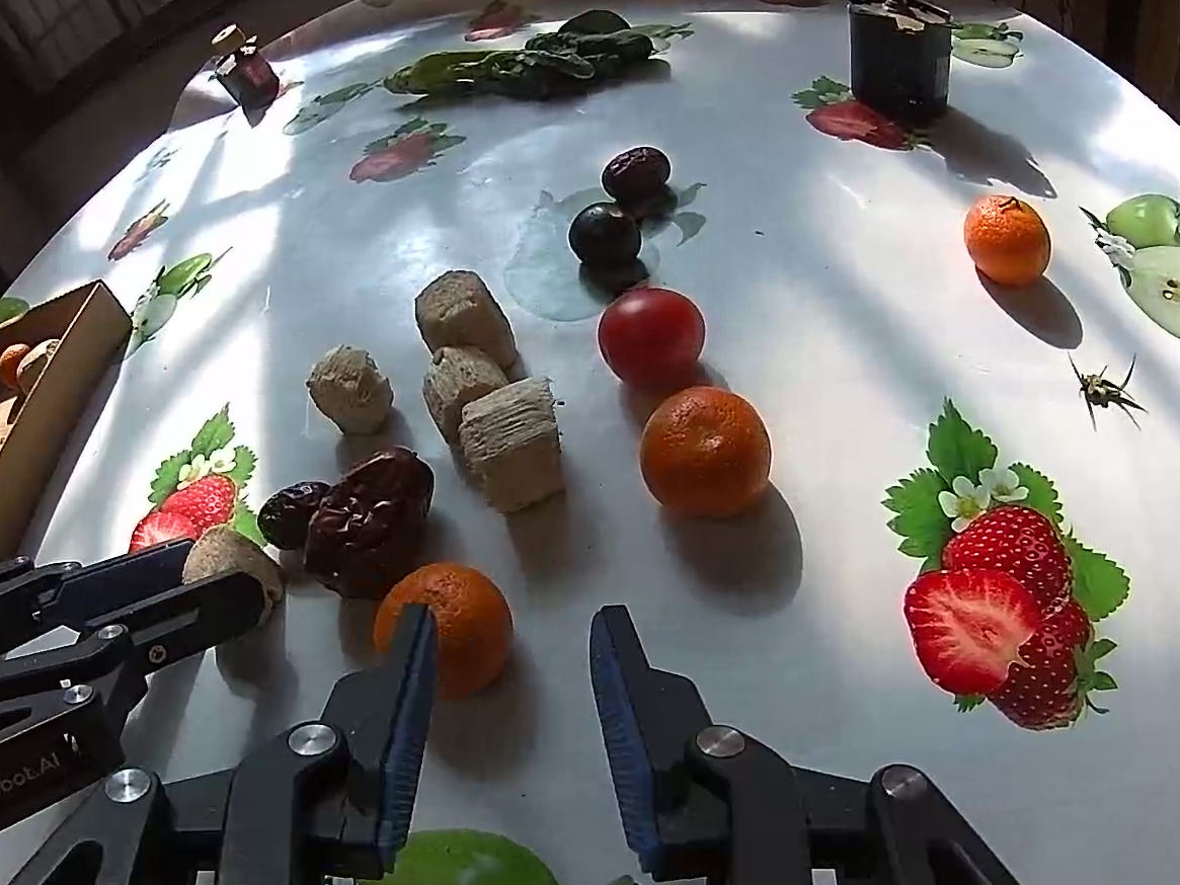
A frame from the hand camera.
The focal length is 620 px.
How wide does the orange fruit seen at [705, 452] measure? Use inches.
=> 1.3 in
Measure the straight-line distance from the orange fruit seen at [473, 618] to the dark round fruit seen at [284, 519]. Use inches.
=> 3.2 in
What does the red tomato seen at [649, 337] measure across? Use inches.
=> 1.2 in
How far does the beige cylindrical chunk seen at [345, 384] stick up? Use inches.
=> 1.0 in
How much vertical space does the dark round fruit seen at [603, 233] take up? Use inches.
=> 0.8 in
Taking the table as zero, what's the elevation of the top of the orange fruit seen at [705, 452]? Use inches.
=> 1.0 in
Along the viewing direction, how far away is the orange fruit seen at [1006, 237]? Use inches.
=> 6.0 in
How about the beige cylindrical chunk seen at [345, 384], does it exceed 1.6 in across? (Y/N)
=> N
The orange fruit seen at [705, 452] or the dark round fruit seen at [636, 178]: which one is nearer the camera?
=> the orange fruit
